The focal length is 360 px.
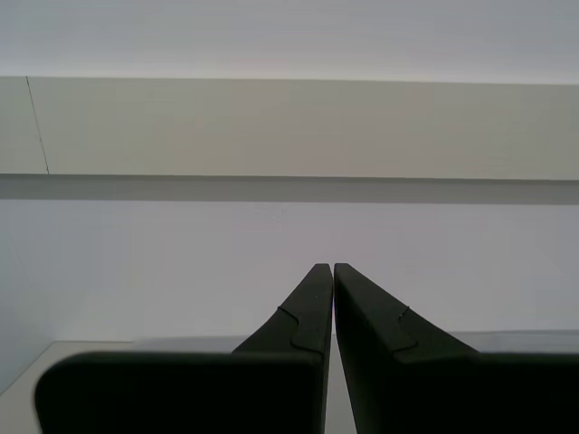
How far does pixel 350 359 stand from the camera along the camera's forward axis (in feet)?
0.270

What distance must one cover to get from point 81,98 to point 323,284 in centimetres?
46.3

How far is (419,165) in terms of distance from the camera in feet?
1.521

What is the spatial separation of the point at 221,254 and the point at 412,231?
294 millimetres

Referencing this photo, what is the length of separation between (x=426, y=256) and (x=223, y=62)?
40.5cm

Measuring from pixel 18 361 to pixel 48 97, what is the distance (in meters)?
0.459

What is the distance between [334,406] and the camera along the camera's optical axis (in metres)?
0.468

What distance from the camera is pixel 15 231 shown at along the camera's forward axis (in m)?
0.533

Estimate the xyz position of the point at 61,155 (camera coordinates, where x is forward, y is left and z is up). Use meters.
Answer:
(0.452, 0.301, 0.082)

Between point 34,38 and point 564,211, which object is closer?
point 34,38

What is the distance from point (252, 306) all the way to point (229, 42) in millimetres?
390

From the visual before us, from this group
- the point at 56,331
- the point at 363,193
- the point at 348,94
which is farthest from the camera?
the point at 56,331

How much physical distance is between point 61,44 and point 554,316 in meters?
0.834

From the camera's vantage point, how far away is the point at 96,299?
0.573 m

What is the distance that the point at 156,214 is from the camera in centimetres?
52.7

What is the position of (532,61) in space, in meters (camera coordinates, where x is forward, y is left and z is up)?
(0.456, -0.305, 0.205)

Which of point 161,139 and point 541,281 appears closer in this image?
point 161,139

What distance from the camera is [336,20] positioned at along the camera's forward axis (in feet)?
1.434

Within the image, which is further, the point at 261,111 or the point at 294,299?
the point at 261,111

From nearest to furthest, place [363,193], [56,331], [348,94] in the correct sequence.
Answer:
[348,94], [363,193], [56,331]

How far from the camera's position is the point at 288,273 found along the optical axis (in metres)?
0.562

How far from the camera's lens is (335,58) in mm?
451

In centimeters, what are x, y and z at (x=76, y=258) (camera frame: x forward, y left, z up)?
(54.9, 34.2, -5.9)
